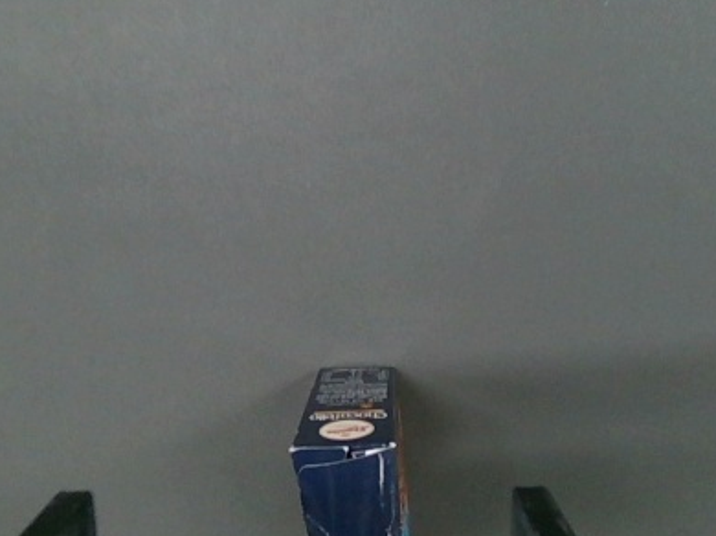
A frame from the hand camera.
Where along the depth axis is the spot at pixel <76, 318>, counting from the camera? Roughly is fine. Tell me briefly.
The distance from the camera to the spot at pixel <76, 318> is 39cm.

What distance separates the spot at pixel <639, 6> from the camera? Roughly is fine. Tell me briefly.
The estimated depth of the spot at pixel <639, 6> from the camera is 35cm.

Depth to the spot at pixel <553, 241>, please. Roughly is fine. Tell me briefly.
From the lens, the spot at pixel <553, 241> is about 37cm away.

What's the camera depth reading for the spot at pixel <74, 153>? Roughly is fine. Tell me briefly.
In camera coordinates, the spot at pixel <74, 153> has a depth of 37cm.

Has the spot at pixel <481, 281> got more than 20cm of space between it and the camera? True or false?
True

